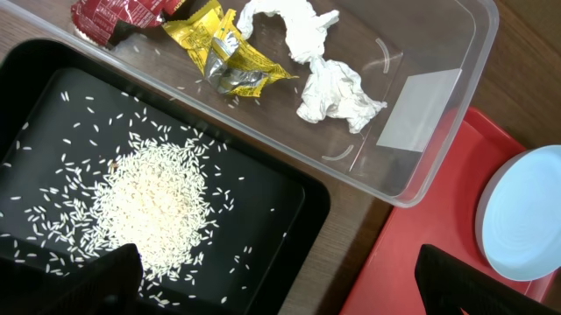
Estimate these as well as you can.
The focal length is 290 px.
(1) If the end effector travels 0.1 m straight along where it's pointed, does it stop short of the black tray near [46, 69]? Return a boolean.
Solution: true
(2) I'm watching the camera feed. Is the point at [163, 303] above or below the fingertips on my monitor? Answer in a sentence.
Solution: The point at [163, 303] appears below the fingertips in the image.
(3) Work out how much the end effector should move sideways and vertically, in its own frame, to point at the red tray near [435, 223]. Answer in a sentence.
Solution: Aligning the claw with the red tray near [435, 223] in the end effector's frame takes 0.192 m to the right and 0.156 m down.
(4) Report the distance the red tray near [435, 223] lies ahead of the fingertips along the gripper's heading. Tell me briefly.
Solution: Around 0.211 m to go.
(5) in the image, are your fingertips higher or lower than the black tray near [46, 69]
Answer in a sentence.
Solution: The fingertips are lower in the image.
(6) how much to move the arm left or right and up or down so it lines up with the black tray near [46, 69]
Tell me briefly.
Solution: 0.184 m to the left and 0.038 m up, roughly.
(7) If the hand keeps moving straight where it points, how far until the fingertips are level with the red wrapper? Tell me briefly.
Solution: 0.170 m more.
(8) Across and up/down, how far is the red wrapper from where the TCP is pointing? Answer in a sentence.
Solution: You'd go 0.139 m to the left and 0.077 m up.
